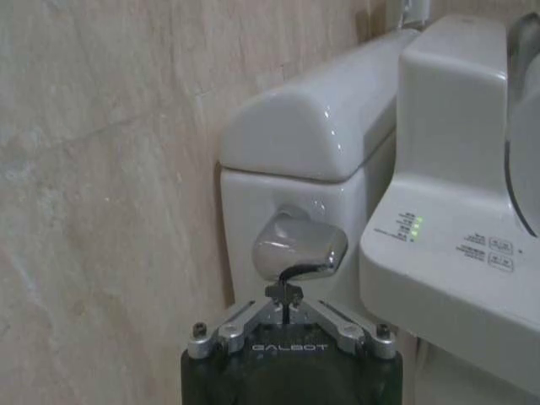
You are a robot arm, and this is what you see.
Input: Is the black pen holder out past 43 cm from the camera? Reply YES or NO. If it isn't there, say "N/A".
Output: N/A
Input: Between pixel <62, 229> and the flush lever at pixel <299, 246>, how far is it? If it isn't there, say "N/A".
Output: About 16.3 cm.
Input: depth from camera for pixel <152, 246>
Output: About 23.4 cm.
